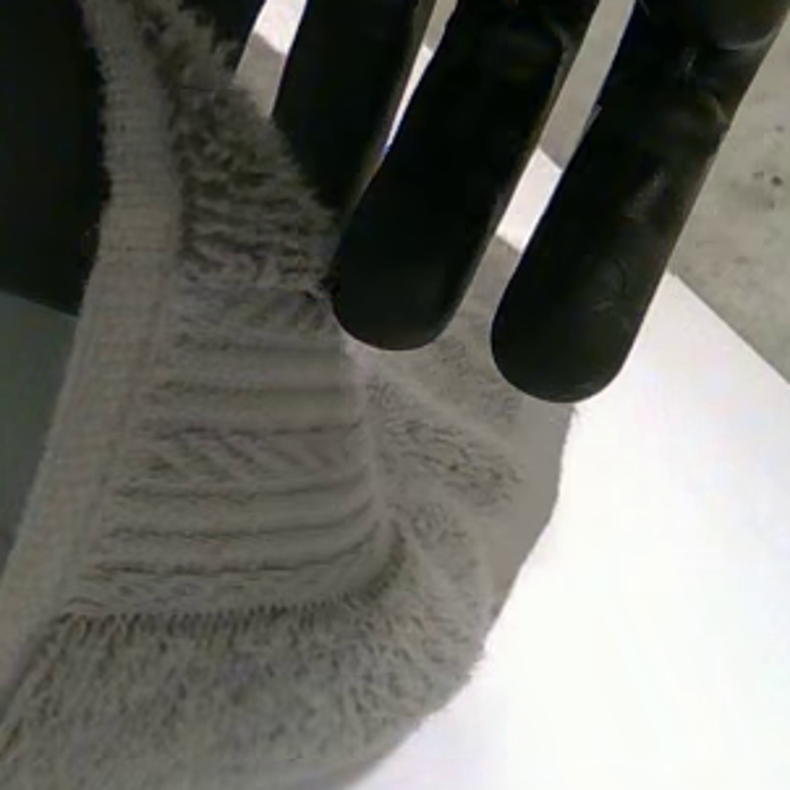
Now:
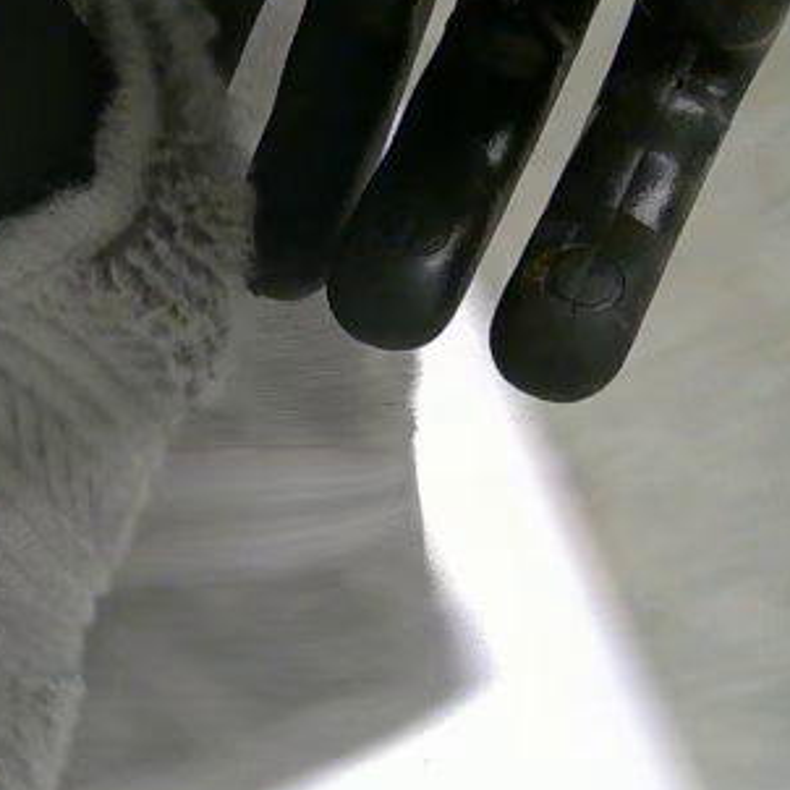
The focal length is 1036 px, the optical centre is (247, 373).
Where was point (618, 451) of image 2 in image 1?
out of view
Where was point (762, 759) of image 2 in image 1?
out of view
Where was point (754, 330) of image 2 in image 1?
out of view
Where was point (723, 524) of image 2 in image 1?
out of view
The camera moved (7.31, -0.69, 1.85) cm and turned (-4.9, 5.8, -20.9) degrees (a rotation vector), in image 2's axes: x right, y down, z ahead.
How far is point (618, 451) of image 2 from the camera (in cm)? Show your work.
Match in image 1: out of view, so can't triangulate
Depth by eye ≈ 59.8 cm
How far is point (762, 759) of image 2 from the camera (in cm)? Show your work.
Match in image 1: out of view, so can't triangulate
Depth by eye ≈ 56.8 cm
